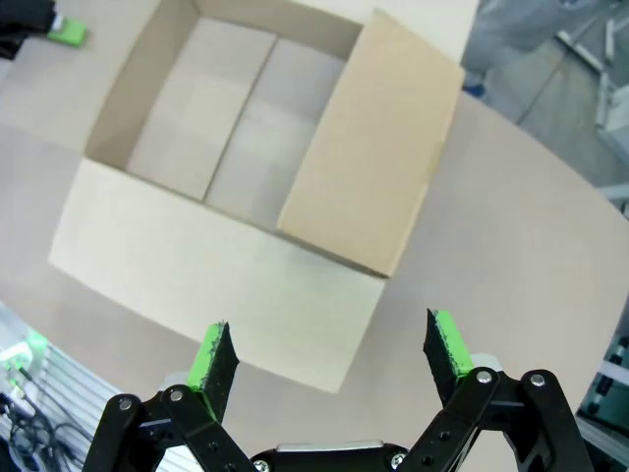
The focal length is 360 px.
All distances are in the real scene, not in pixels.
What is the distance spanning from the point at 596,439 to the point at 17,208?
6.470ft

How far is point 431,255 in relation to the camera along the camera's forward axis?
17.54 inches

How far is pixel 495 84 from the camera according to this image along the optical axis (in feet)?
4.377

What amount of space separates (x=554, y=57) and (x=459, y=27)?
160.6cm

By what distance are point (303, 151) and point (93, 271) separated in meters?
0.280

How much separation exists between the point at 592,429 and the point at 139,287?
171.2 centimetres

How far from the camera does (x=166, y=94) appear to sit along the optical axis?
1.407ft

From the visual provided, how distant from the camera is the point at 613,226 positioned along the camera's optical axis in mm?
454

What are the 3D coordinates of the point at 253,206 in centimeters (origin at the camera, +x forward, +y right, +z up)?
(43.4, -7.6, 4.5)

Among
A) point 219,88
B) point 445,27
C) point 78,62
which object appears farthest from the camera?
point 219,88

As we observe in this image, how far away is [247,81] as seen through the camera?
1.409ft

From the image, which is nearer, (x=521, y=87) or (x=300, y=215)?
(x=300, y=215)

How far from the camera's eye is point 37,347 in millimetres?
547

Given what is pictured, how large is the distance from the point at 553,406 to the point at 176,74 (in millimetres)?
515

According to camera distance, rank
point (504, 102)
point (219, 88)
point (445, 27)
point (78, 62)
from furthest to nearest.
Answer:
point (504, 102) > point (219, 88) > point (445, 27) > point (78, 62)

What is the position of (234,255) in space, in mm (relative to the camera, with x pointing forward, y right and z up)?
(328, -75, -11)

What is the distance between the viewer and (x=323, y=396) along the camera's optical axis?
445mm

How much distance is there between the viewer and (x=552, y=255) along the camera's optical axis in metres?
0.451

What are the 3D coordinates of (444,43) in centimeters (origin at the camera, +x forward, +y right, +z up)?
(33.5, 14.3, 22.0)

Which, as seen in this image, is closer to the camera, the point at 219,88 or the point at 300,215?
the point at 300,215

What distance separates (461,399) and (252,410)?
420 mm

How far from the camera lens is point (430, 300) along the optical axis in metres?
0.447

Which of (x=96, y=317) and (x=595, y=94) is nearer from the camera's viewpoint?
(x=96, y=317)
